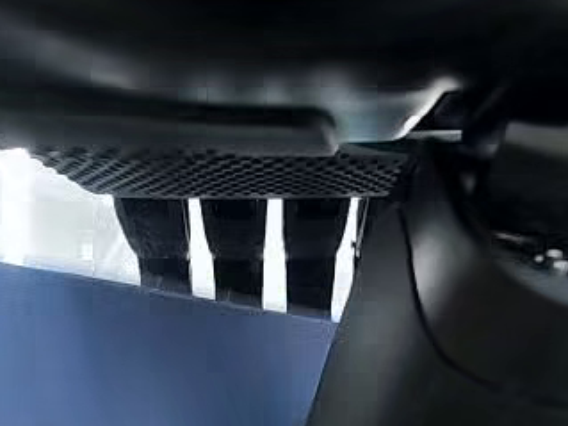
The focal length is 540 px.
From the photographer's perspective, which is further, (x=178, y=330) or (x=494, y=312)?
(x=178, y=330)

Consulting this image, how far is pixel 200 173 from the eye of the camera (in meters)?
0.095

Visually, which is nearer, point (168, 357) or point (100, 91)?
point (100, 91)

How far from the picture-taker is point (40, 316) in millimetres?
101

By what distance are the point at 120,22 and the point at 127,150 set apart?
0.023 metres

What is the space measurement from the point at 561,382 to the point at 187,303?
0.073 meters

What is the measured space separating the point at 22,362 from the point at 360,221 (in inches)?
2.90

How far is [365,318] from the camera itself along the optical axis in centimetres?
7.1

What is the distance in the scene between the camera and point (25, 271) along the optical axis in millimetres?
102

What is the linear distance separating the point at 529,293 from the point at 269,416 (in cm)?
6.7

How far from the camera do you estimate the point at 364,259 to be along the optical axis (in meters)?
0.074

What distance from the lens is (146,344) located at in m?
0.106

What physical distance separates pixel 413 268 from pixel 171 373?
63 mm

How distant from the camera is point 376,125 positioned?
2.43 inches

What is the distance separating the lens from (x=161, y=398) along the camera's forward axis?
0.339ft

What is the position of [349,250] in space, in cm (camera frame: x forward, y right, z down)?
(13.6, 1.7, 1.0)

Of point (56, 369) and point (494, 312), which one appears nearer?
point (494, 312)

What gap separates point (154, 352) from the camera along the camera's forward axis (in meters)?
0.106

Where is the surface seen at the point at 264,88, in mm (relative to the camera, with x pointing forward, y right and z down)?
(57, -2, -12)

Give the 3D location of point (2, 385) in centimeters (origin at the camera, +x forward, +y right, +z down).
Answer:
(9.6, -5.2, 3.2)

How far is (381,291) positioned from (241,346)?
5.2 centimetres
